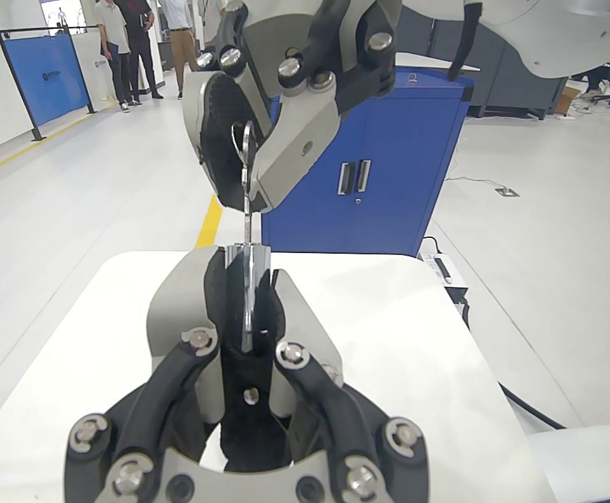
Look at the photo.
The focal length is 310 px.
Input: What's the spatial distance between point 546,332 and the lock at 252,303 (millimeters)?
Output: 1653 millimeters
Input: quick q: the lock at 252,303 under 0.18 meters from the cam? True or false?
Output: true
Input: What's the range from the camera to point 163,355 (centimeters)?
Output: 8.7 centimeters
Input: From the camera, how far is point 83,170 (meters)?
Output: 2.495 meters
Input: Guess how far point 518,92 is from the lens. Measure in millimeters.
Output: 4084 millimeters
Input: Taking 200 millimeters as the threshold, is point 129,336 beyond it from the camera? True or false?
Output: true
